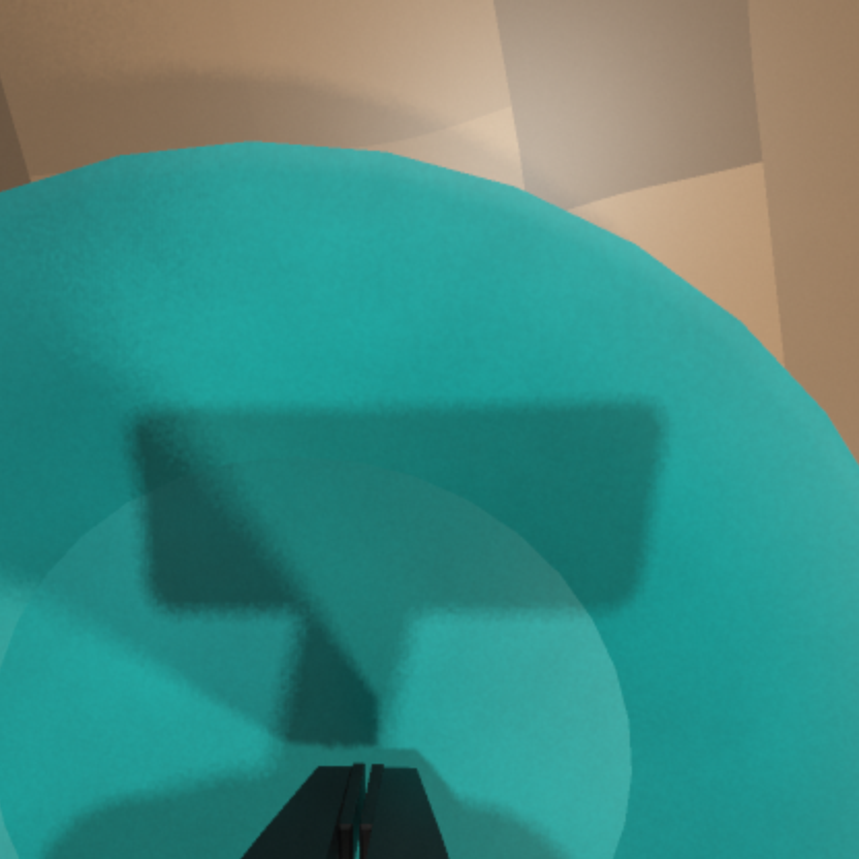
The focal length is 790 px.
Input: With a tolerance of 0.036 m, is the gripper pointed at the spot at pixel (240,690)?
Output: Yes.
Input: With a tolerance of 0.05 m, is the gripper pointed at the plate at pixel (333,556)?
Output: Yes.
Input: With a tolerance of 0.04 m, is the gripper pointed at the spot at pixel (242,746)?
Output: Yes.
Input: Tell me whether the jaws would still fall short of the plate once pushed 0.02 m along their axis.
Output: No.
